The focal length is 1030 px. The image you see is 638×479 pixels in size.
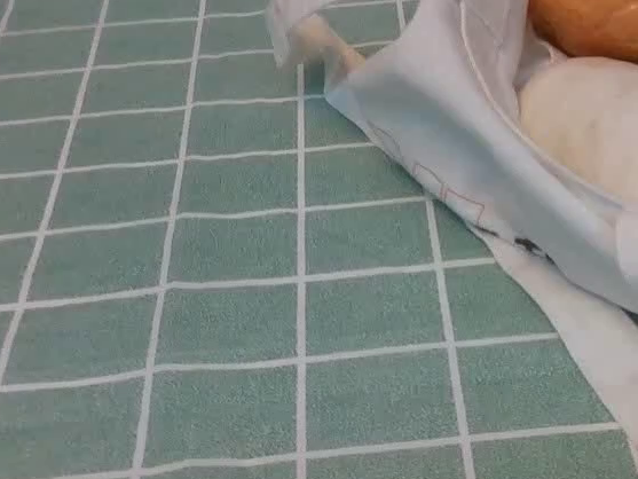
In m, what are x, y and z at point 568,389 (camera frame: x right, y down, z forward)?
(0.074, 0.044, 0.299)

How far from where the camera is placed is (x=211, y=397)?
1.025ft

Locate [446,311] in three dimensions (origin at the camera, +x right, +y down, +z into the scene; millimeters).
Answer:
(41, 23, 330)

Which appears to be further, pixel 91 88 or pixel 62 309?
pixel 91 88

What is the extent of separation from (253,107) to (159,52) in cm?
6.7

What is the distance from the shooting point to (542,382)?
30.3 cm

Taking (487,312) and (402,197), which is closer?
(487,312)

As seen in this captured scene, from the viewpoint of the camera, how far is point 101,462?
0.298m

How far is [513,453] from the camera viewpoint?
284 millimetres

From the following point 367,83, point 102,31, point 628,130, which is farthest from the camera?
point 102,31

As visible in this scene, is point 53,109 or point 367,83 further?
point 53,109

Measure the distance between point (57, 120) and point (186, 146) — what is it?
59 millimetres

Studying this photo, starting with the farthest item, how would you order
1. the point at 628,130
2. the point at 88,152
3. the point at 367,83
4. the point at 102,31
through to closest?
the point at 102,31
the point at 88,152
the point at 367,83
the point at 628,130

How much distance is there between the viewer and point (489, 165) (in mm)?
302

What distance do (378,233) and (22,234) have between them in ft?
0.416

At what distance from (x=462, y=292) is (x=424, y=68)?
7.5cm

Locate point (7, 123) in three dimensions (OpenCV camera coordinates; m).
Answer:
(-0.125, -0.046, 0.440)

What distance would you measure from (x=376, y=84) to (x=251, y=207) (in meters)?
0.074

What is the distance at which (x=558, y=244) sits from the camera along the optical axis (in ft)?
0.973

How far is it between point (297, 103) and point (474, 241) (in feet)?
0.377

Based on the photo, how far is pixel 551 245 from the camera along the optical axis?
302mm

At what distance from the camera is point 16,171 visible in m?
0.413

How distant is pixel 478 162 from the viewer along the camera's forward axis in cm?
30.8
